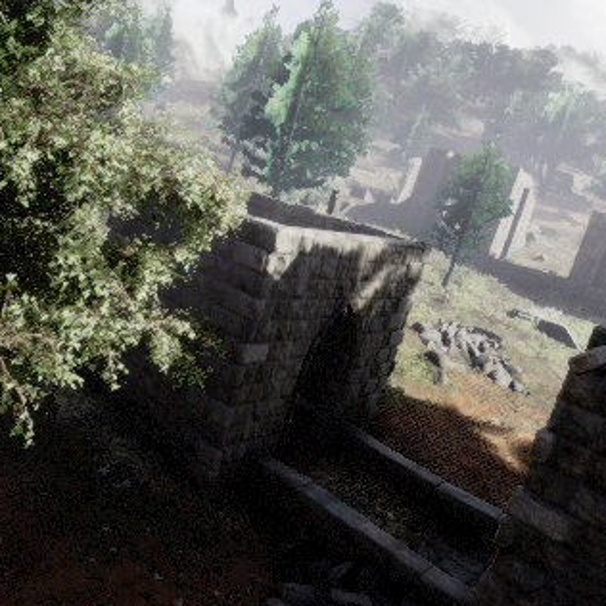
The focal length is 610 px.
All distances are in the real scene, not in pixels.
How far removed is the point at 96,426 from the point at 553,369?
20969 mm

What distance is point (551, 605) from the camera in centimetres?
815

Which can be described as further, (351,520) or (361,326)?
(361,326)

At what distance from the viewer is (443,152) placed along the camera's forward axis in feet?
143

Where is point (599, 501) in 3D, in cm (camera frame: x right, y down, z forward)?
(330, 226, 783)

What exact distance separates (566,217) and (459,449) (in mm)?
54952

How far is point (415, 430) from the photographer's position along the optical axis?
55.7 feet

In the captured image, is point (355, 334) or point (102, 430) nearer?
point (102, 430)

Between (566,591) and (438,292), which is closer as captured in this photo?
(566,591)

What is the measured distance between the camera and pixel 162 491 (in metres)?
11.1

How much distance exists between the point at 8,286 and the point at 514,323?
28.3 meters

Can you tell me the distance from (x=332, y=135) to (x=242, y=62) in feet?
63.7

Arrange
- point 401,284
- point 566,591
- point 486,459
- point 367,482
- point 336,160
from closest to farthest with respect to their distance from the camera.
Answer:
point 566,591, point 367,482, point 401,284, point 486,459, point 336,160

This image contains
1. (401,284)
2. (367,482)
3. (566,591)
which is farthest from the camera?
(401,284)

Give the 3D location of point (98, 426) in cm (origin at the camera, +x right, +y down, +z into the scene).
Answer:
(-417, 249, 1200)

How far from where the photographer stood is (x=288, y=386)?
40.9 feet

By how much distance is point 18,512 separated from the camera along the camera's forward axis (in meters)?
9.11

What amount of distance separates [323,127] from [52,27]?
69.0 feet

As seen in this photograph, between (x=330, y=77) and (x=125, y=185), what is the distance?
22.7 metres

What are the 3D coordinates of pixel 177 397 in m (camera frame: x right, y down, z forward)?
(-2.53, 1.84, 11.86)

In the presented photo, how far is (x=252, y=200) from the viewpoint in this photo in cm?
1788

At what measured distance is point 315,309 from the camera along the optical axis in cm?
1223

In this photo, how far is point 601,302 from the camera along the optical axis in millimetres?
40425
